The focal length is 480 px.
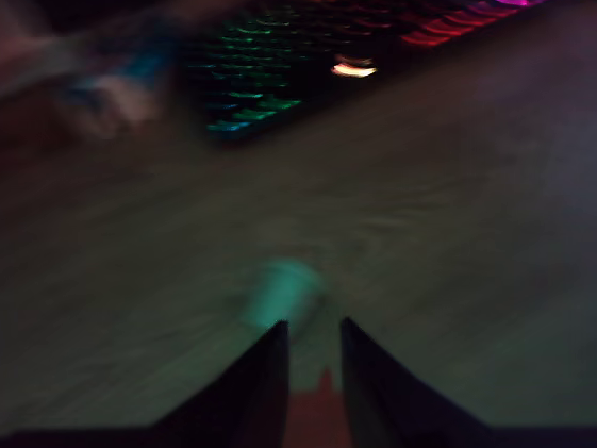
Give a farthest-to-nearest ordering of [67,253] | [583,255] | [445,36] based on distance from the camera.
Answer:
[445,36], [67,253], [583,255]

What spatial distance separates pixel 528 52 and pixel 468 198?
176mm

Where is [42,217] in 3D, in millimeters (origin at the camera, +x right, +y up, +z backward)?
(-214, 5, -400)

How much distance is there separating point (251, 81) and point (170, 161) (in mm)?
98

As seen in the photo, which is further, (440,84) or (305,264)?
(440,84)

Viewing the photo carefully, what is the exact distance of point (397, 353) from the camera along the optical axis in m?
0.282

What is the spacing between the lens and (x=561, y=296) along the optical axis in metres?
0.287

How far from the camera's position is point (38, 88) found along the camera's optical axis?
42.0 cm

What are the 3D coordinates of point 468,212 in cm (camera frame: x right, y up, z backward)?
(11.8, 0.8, -33.5)

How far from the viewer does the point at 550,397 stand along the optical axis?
0.834 ft

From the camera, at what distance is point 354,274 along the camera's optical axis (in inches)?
12.57

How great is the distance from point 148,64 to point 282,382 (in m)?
0.388

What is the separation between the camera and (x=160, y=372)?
29.9 cm

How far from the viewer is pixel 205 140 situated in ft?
1.396

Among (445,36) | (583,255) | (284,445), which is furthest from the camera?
(445,36)

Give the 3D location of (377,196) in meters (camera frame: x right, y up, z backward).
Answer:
(0.058, 0.021, -0.357)

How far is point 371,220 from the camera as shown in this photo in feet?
1.128

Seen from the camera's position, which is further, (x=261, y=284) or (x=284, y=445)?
(x=261, y=284)

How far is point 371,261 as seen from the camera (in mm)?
323

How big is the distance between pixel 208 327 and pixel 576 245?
241 mm

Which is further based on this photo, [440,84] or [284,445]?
[440,84]

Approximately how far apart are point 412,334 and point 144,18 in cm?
38.7

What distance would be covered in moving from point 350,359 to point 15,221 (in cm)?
38.9
